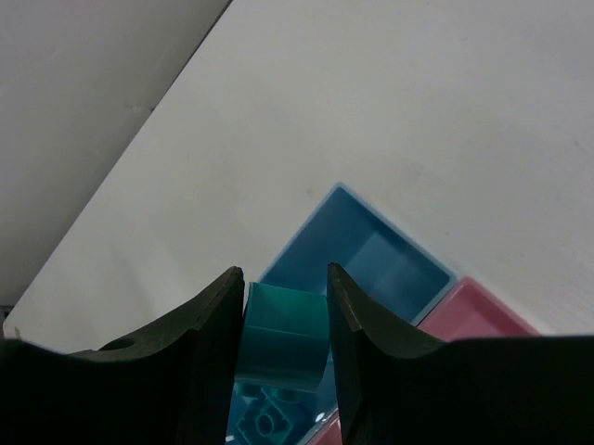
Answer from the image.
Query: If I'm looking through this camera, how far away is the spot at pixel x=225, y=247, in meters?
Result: About 0.312 m
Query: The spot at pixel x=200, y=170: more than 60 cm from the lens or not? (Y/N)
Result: N
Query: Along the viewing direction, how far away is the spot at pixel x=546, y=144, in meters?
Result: About 0.206 m
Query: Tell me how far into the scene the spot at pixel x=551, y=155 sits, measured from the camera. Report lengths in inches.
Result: About 8.0 in
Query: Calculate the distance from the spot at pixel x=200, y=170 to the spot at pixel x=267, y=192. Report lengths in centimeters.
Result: About 9.0 cm
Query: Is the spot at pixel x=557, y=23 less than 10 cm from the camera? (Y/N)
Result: N
